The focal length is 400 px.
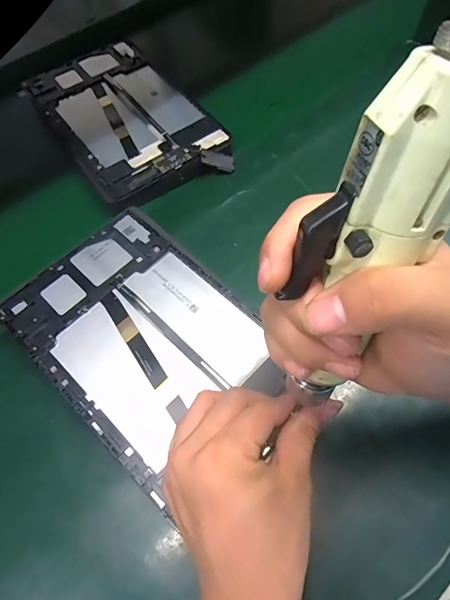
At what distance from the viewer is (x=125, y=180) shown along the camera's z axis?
1.364 ft

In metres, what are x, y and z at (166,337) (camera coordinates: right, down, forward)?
(-0.047, 0.030, 0.326)

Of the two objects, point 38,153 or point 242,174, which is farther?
point 38,153

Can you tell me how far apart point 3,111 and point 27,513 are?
507mm

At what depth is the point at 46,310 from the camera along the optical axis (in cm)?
33.7

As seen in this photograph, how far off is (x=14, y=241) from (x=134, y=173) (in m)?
0.150

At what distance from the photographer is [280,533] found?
0.202 m

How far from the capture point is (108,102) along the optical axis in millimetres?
475

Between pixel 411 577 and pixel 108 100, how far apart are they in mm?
537

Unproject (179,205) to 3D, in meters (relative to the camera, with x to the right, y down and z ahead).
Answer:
(-0.047, -0.097, 0.417)

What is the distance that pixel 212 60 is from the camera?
42.55 inches

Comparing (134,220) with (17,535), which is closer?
(17,535)

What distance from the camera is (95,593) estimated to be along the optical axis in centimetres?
26.7

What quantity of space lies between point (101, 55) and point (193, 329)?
0.406 metres

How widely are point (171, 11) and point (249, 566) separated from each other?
113.1 centimetres

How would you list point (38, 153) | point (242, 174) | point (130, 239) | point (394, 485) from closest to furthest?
1. point (394, 485)
2. point (130, 239)
3. point (242, 174)
4. point (38, 153)

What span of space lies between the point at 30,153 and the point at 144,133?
8.69 inches

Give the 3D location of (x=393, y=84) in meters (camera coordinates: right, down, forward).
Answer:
(0.050, -0.064, 0.120)

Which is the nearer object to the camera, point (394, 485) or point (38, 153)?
point (394, 485)

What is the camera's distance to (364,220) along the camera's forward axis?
0.459 ft

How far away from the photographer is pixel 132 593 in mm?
270

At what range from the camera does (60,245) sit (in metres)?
0.407

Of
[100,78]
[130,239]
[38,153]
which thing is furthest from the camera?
[38,153]
